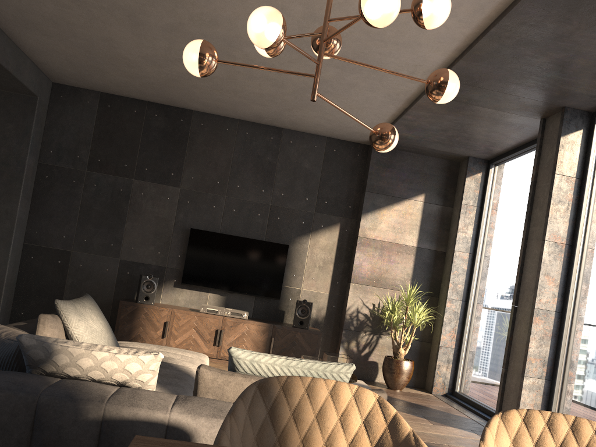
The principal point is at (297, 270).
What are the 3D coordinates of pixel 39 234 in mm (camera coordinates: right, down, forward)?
(-3193, -450, 6358)

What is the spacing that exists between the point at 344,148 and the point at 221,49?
255 centimetres

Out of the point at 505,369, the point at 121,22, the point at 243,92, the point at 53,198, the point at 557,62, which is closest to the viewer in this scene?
the point at 557,62

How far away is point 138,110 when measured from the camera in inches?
256

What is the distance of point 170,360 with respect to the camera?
371cm

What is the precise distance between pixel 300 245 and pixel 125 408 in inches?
201

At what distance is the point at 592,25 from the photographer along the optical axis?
328 cm

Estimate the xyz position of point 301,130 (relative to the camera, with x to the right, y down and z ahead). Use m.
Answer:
(0.04, -1.83, 6.68)

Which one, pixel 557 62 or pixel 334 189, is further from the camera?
pixel 334 189

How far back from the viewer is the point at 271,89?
5440mm

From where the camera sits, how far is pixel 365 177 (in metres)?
6.75

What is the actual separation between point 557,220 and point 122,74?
15.5 ft

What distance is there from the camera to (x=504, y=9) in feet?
11.0

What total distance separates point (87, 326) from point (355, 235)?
14.3 ft

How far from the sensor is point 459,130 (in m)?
5.57

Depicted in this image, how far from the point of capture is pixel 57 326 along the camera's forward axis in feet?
9.18

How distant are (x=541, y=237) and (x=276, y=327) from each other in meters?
3.05

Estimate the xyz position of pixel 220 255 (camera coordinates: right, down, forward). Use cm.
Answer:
(-98, -19, 652)

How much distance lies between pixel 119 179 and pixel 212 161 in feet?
3.89

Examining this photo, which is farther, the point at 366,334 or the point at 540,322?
the point at 366,334

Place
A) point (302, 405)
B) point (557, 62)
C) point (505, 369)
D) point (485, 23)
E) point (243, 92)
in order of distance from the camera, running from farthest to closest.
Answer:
point (243, 92) → point (505, 369) → point (557, 62) → point (485, 23) → point (302, 405)

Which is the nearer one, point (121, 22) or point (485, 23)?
point (485, 23)

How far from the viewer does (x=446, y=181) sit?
22.1ft
